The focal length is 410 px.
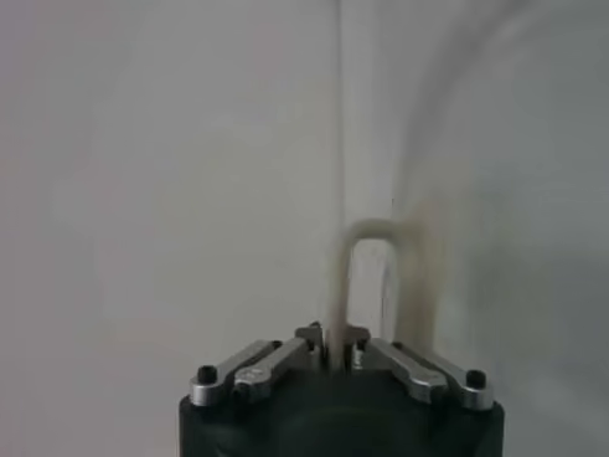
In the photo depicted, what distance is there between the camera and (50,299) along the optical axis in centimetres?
54.3

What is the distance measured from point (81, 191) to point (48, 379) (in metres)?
0.25

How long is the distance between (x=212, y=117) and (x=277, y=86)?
0.318 feet

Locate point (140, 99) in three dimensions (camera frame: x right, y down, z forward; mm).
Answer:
(-219, -171, 552)

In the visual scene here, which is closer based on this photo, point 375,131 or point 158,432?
point 375,131

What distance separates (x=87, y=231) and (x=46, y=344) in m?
0.16

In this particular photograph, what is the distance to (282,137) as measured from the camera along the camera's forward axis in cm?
55.8

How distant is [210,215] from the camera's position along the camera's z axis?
0.55 meters

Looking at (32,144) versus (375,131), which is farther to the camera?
(32,144)

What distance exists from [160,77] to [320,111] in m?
0.22

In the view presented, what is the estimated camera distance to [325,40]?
1.843 ft

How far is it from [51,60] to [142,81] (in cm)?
12.0

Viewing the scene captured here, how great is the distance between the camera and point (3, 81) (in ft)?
1.78

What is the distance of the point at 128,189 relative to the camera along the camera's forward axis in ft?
1.80

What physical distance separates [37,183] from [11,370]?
9.81 inches

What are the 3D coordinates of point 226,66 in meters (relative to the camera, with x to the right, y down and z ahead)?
(-0.106, -0.218, 0.557)

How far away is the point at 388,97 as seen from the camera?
44.5 cm

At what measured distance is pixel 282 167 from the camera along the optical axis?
0.56m

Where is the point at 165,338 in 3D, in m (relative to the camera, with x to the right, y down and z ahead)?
(-0.186, 0.147, 0.548)

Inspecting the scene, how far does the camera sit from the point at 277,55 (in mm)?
560

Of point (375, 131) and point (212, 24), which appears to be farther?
point (212, 24)
